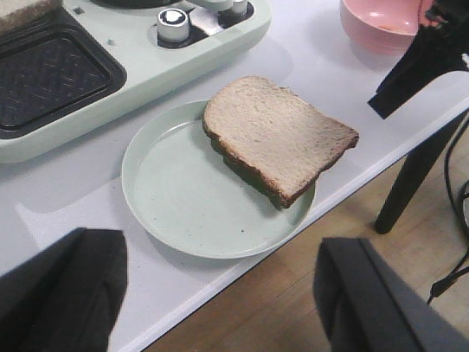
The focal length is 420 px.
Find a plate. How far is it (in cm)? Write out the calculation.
Location: (184, 195)
Edge pixels: (136, 134), (277, 246)
Size in the image = √((277 - 136)² + (246 - 134)²) = 180 px
Actual size ≈ 17.4 cm
Distance from the camera = focal length × actual size / size in the image = 420 × 17.4 / 180 = 40.6 cm
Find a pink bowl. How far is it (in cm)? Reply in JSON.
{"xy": [380, 9], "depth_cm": 58.6}
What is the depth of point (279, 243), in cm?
36.6
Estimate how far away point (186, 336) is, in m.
1.080
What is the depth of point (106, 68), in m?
0.417
